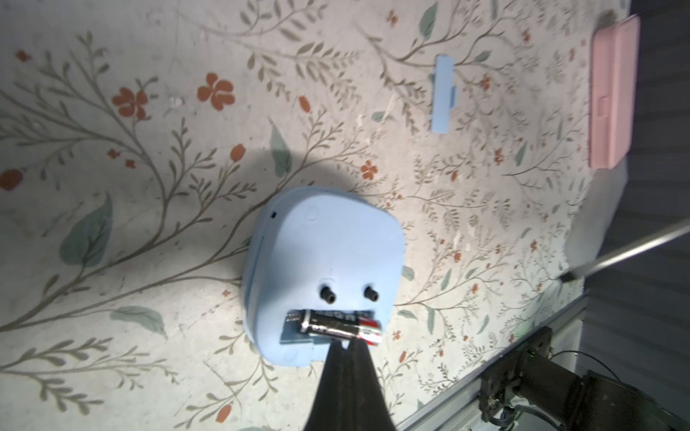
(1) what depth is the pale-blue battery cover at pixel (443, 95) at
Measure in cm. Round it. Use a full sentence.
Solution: From the viewpoint of this photo, the pale-blue battery cover at pixel (443, 95) is 20 cm away.
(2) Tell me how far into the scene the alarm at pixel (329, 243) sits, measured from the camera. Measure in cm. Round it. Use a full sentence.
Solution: The range from the camera to the alarm at pixel (329, 243) is 12 cm.
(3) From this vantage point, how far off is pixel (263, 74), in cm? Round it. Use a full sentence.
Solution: The camera is separated from pixel (263, 74) by 13 cm.
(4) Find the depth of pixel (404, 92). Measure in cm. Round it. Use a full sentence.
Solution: The camera is separated from pixel (404, 92) by 18 cm.
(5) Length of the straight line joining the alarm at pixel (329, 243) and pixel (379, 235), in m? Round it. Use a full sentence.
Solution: As the crow flies, the alarm at pixel (329, 243) to pixel (379, 235) is 0.03 m.
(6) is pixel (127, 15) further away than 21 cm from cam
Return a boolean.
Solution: false
